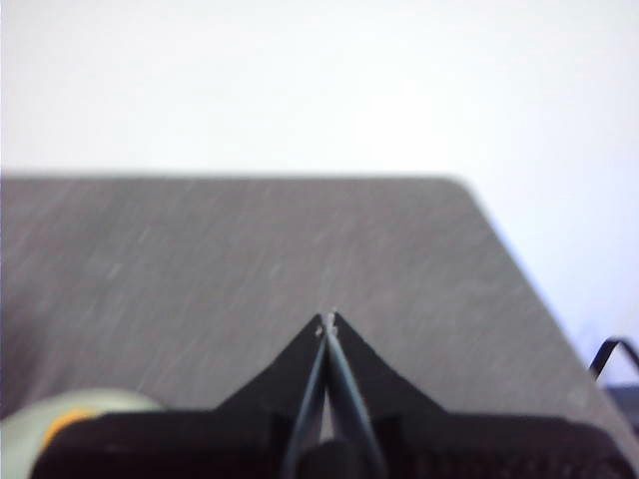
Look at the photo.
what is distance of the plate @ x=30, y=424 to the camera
I'd estimate 388 mm.

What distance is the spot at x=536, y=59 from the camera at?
I'd estimate 749 mm.

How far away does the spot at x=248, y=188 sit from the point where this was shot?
796 mm or so.

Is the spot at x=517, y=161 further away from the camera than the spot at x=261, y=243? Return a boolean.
true

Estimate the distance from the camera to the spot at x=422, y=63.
It's about 748 mm away.

